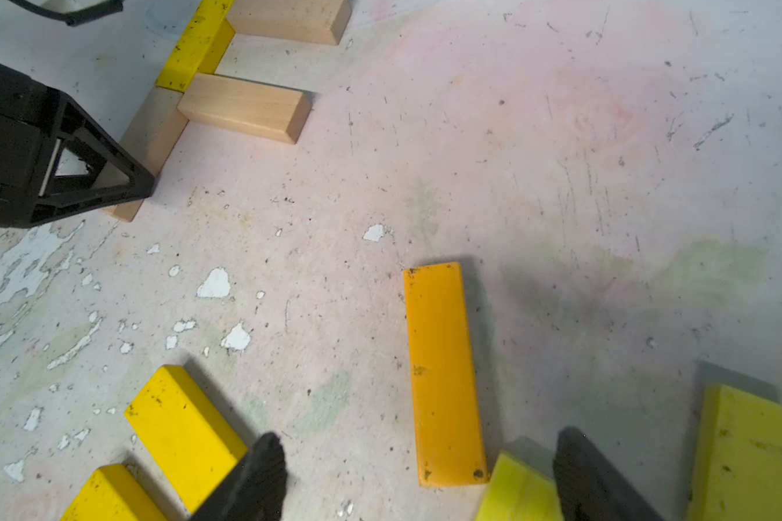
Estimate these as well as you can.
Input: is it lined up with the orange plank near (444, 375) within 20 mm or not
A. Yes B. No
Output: B. No
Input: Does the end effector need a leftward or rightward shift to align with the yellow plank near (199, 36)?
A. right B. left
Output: B. left
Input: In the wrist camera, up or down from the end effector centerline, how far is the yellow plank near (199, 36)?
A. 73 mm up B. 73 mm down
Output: A. 73 mm up
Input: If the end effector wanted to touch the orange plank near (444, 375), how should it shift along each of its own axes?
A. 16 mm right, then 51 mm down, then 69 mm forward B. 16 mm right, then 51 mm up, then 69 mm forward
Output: A. 16 mm right, then 51 mm down, then 69 mm forward
